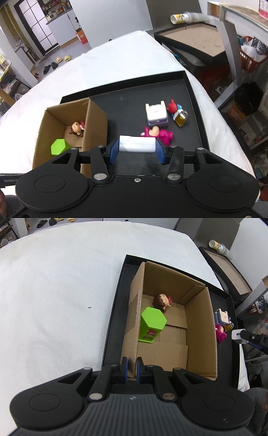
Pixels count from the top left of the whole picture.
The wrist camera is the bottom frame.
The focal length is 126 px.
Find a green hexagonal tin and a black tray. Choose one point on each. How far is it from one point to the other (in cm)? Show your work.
Green hexagonal tin: at (151, 325), depth ≈ 21.2 cm
Black tray: at (113, 311), depth ≈ 27.2 cm
Difference in the image plane ≈ 8.0 cm
Depth difference = 27.2 − 21.2 = 6.0 cm
Straight-line distance = √(difference in the image plane² + depth difference²) = √(8.0² + 6.0²) = 10.0 cm
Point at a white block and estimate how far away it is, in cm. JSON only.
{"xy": [237, 336], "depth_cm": 20.2}
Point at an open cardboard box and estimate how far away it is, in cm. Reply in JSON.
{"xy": [199, 325], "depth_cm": 24.9}
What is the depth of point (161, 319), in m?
0.223
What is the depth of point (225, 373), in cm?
29.6
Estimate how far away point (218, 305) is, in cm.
36.8
